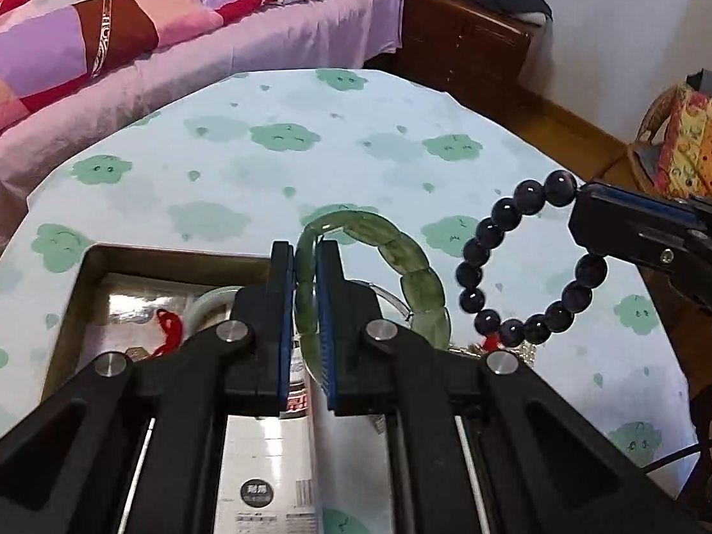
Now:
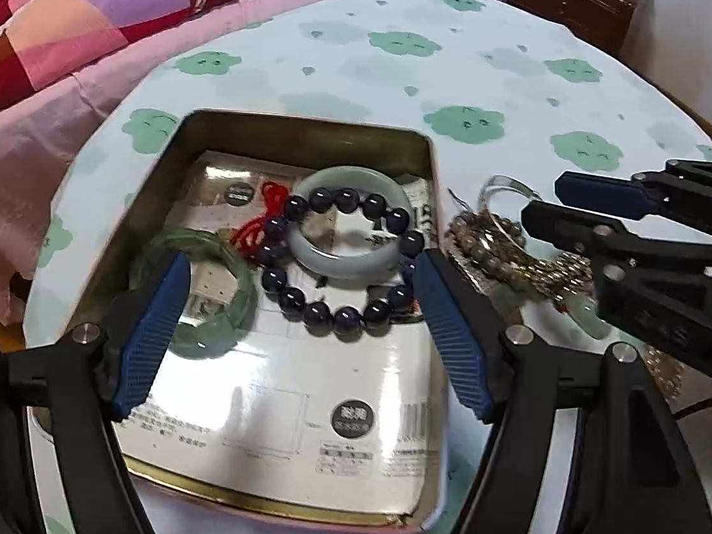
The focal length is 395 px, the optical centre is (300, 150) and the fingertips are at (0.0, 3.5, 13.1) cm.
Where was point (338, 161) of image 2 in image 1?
[223, 281]
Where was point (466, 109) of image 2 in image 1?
[342, 207]
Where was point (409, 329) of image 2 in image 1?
[294, 423]
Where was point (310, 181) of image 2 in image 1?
[201, 301]
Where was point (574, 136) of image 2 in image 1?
[447, 222]
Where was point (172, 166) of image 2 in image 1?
[80, 298]
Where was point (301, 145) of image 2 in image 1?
[188, 270]
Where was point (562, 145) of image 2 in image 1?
[434, 233]
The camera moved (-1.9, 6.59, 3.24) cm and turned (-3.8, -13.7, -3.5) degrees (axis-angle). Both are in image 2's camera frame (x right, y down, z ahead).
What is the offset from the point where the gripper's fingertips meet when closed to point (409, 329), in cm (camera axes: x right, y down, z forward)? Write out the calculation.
In image 1: (294, 423)
Lens distortion: too large to triangulate
Estimated depth ≈ 17.3 cm
Right of the camera ≈ 5.3 cm
Down from the camera ≈ 8.7 cm
Offset = (right, down, depth) − fingertips = (5.3, 8.7, 17.3) − (0.0, 3.5, 13.1) = (5.3, 5.2, 4.2) cm
Would the fingertips close on that exact spot? no
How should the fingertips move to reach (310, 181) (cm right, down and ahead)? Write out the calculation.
In image 1: (201, 301)
Lens distortion: too large to triangulate
Estimated depth ≈ 22.9 cm
Right of the camera = (x − centre x) × depth / focal length = (310 − 300) × 22.9 / 395 = 0.6 cm
Down from the camera = (y − centre y) × depth / focal length = (181 − 150) × 22.9 / 395 = 1.8 cm
Offset = (right, down, depth) − fingertips = (0.6, 1.8, 22.9) − (0.0, 3.5, 13.1) = (0.6, -1.7, 9.8) cm
Would the fingertips close on that exact spot? no
